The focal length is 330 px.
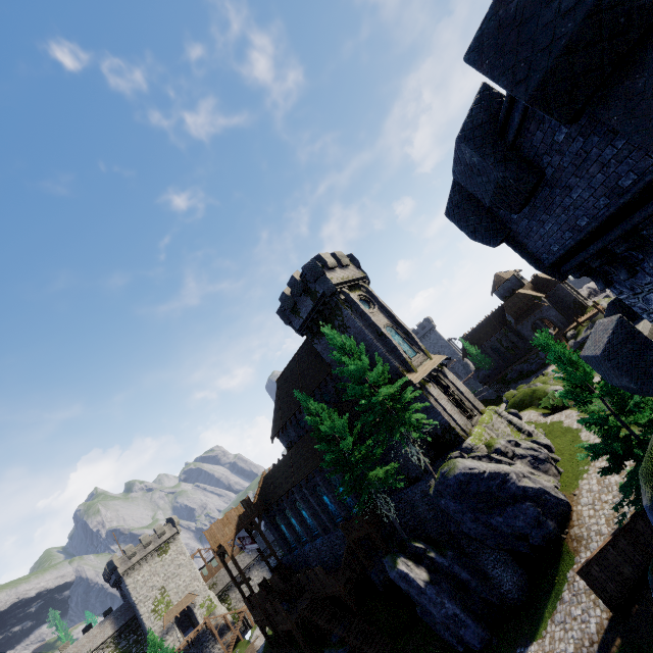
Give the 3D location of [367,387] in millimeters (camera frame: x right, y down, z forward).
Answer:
(2885, 4239, 22797)

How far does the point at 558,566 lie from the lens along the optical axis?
18.4 metres

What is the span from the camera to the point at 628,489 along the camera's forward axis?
1388 cm

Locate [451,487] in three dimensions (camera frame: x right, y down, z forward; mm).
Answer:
(7860, 10105, 20531)

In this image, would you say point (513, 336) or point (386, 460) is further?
point (513, 336)

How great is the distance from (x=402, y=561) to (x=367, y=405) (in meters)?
11.0

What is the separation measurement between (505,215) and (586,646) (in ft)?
64.4

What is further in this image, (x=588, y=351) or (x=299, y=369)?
(x=299, y=369)

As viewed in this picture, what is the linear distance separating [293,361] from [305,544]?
2097 centimetres

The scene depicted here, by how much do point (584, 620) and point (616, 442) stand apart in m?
8.77

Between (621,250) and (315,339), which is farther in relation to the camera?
(315,339)

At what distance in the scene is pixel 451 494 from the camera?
67.6 ft

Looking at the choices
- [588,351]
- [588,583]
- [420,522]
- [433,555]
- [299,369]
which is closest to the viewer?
[588,351]

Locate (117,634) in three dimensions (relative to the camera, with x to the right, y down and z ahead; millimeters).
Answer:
(-32812, 48375, 51344)

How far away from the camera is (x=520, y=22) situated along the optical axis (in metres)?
4.25

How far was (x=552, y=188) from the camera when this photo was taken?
6.27m

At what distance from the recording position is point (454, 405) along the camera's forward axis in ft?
90.4

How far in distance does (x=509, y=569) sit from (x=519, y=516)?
4.50 meters

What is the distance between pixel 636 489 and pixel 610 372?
10.1 metres

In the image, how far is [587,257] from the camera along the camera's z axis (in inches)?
281

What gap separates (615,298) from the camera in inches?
456

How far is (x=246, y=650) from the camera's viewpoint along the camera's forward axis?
160ft

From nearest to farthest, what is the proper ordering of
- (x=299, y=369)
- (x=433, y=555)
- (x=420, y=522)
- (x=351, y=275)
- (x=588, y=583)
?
(x=588, y=583)
(x=433, y=555)
(x=420, y=522)
(x=351, y=275)
(x=299, y=369)
